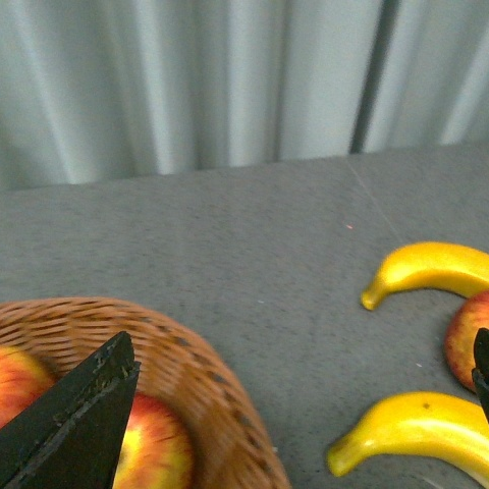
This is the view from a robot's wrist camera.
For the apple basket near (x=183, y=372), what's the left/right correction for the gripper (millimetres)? About 52 mm left.
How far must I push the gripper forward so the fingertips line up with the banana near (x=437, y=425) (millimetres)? 82 mm more.
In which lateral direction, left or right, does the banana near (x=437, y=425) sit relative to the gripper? For the banana near (x=437, y=425), it's right.
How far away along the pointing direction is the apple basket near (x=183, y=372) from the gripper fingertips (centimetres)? 9.0 cm along the approach axis.
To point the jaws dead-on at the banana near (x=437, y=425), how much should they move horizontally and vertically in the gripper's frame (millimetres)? Go 100 mm right and 146 mm down.
